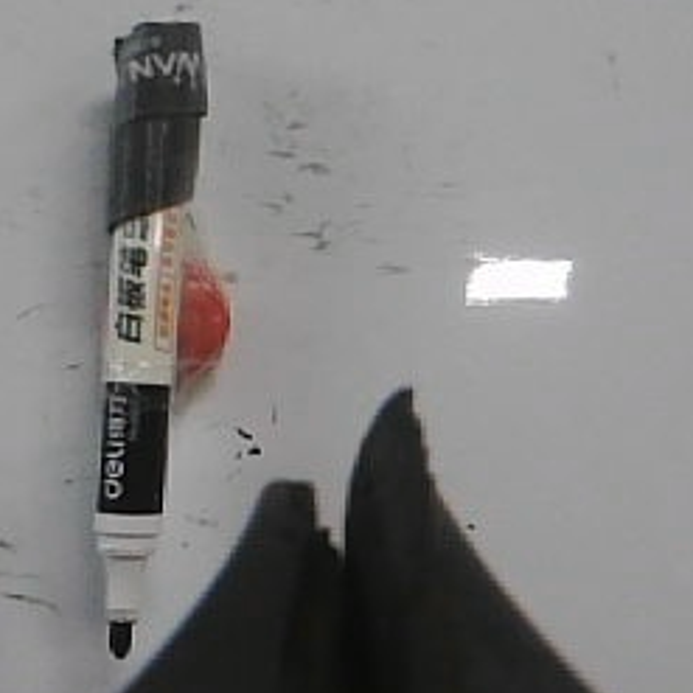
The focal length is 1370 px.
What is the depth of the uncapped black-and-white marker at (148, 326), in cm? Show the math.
True span ≈ 14.3 cm
Edges: (134, 644), (163, 22)
Span in the image = √((163 - 134)² + (644 - 22)²) = 623 px
Distance from the camera = focal length · true span / span in the image = 1370 · 14.3 / 623 = 31.4 cm
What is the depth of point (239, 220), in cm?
32.6
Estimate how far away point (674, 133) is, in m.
0.324
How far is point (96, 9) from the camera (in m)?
0.330
